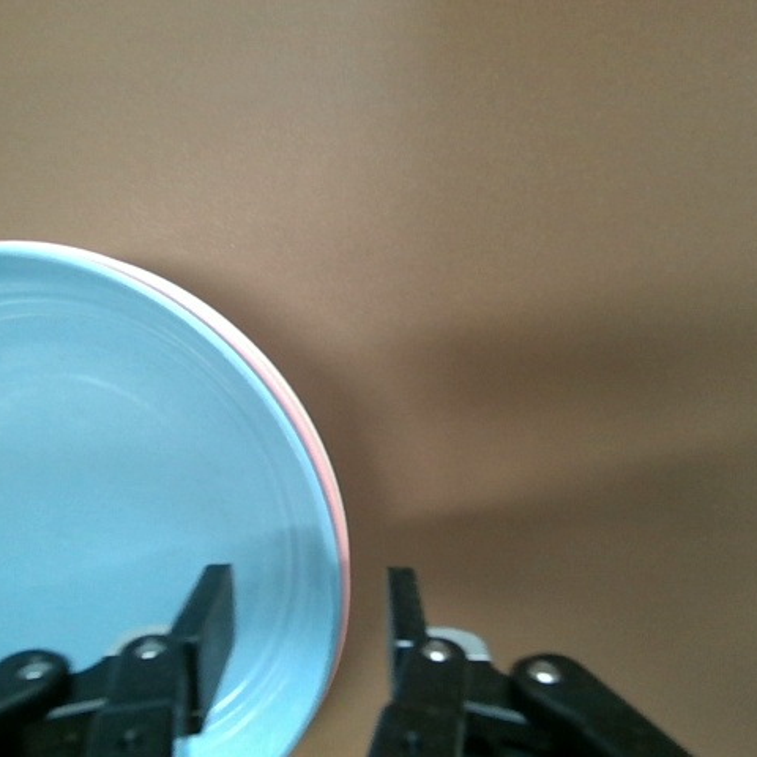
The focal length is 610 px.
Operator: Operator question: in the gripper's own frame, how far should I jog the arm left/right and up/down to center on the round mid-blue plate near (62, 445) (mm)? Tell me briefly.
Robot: Move 92 millimeters to the left and 31 millimeters up.
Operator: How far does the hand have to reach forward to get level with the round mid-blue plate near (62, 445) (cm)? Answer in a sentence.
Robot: The approach depth from the fingertips to the round mid-blue plate near (62, 445) is about 5.6 centimeters.
